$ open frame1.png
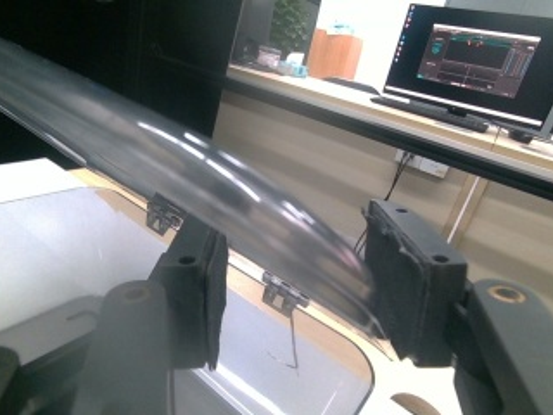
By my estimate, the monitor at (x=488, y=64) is one hundred forty-one centimetres from the camera.
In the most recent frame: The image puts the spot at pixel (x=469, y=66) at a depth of one hundred forty-five centimetres.
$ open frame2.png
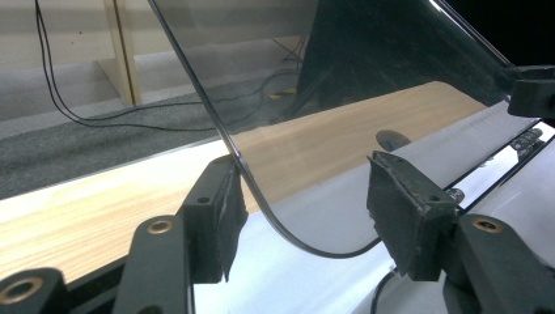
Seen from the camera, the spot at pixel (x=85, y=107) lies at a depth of one hundred twenty-five centimetres.
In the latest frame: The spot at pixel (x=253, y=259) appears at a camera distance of eighteen centimetres.
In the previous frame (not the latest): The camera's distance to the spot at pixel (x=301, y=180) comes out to one hundred fifty-five centimetres.
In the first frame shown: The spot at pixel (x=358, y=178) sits one hundred forty-one centimetres from the camera.
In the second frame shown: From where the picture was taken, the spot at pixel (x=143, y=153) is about one hundred thirteen centimetres away.
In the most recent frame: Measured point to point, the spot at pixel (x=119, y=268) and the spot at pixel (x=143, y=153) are one hundred seventeen centimetres apart.
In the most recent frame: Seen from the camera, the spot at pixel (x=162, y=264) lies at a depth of six centimetres.
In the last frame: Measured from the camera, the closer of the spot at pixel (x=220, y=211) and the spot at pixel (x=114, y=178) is the spot at pixel (x=220, y=211).
